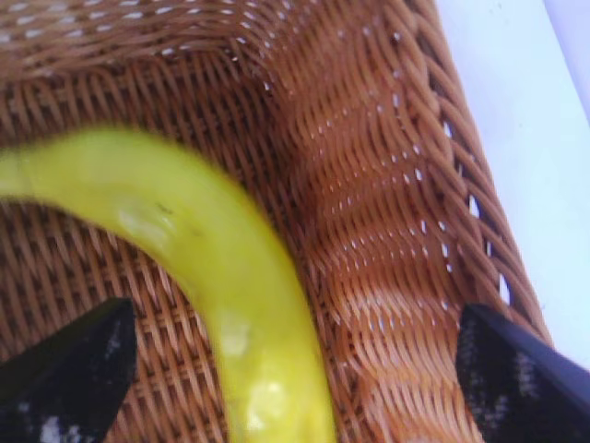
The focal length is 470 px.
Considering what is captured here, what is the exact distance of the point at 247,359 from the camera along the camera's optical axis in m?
0.168

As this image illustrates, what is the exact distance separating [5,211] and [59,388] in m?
0.094

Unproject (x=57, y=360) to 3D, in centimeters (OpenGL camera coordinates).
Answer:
(-4.3, -2.7, -8.6)

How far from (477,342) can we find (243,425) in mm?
95

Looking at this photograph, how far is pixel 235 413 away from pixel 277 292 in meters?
0.045

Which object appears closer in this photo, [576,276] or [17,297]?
[17,297]

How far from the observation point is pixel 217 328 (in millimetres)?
168

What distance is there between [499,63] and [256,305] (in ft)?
0.525

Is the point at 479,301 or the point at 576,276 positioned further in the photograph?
the point at 576,276

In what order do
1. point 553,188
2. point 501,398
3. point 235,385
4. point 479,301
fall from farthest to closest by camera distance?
point 553,188
point 235,385
point 479,301
point 501,398

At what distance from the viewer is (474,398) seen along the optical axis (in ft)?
0.370

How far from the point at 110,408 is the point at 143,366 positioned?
0.060 m

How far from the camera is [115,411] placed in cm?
11.0

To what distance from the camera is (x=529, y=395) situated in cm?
9.0

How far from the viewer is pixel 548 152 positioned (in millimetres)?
228

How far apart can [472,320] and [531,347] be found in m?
0.019

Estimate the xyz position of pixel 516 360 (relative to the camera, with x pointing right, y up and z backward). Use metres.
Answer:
(0.043, -0.030, -0.095)

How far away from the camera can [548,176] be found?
0.743 ft

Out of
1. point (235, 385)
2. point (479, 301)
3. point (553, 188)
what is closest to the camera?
point (479, 301)

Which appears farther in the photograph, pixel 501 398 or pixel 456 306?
pixel 456 306

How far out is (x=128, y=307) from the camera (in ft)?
0.376

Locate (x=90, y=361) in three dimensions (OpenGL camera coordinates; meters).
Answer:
(-0.042, -0.030, -0.097)

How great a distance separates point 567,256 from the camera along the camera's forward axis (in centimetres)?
22.6
